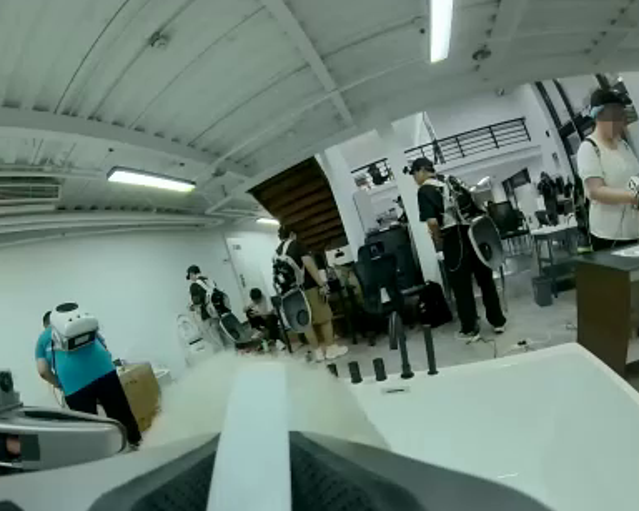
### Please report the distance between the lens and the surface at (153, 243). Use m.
3.37 metres.

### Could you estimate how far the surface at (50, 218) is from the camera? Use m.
1.70 metres.

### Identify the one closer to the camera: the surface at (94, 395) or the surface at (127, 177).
The surface at (94, 395).

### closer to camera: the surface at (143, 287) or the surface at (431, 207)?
The surface at (431, 207).

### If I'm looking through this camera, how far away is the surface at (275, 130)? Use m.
3.06 metres.

